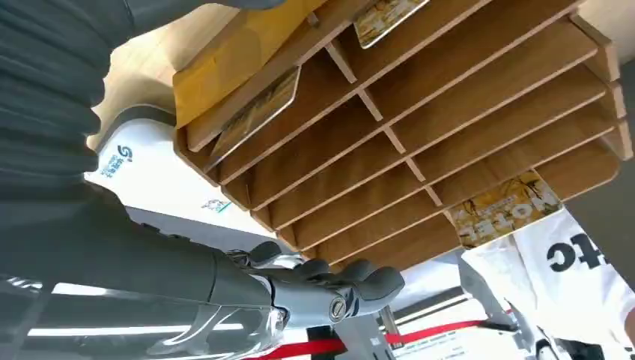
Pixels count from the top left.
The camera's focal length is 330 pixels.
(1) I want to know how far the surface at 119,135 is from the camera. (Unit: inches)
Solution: 8.6 inches
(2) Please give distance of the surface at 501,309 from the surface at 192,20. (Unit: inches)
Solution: 143.4 inches
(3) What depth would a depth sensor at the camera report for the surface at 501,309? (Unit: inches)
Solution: 120.5 inches
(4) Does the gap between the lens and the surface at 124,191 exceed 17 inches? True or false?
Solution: false
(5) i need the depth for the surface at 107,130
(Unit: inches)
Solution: 9.3 inches
